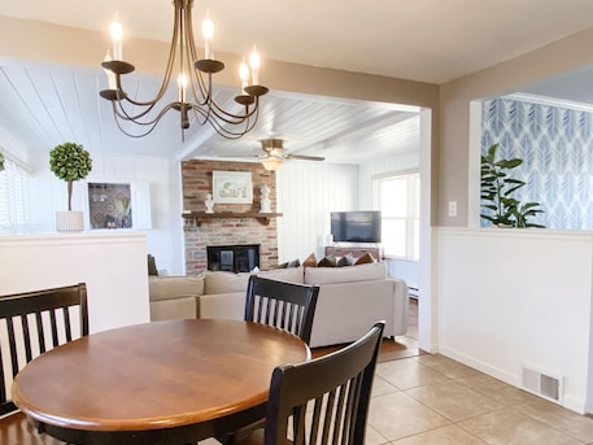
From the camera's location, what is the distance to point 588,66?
8.24ft

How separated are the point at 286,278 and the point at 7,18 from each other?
103 inches

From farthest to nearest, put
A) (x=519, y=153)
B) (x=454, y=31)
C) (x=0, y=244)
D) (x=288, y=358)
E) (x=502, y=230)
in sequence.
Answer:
(x=519, y=153)
(x=502, y=230)
(x=454, y=31)
(x=0, y=244)
(x=288, y=358)

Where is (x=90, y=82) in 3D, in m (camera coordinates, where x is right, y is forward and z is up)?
(-1.61, 2.91, 1.09)

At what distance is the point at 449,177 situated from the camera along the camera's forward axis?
3378 millimetres

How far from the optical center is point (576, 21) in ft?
7.79

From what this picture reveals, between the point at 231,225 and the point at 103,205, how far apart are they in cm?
211

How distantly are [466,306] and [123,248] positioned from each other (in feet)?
8.82

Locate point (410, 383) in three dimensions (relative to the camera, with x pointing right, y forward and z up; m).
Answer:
(0.81, 2.85, -1.17)

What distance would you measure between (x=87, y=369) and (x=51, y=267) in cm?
129

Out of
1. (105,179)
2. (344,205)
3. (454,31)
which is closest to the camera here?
(454,31)

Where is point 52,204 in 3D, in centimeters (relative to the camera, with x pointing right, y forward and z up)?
(-369, 558, 27)

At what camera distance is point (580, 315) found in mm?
2511

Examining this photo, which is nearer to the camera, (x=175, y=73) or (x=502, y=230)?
(x=175, y=73)

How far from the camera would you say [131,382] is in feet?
3.58

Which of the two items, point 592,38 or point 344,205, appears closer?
point 592,38

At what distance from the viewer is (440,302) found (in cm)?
350

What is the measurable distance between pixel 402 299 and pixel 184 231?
3.90m

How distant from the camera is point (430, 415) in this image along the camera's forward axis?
7.88 feet

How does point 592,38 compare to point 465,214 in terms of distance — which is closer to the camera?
point 592,38

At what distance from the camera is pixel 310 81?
2894 millimetres

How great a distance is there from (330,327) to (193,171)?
3944 millimetres

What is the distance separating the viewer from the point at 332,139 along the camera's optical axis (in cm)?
534
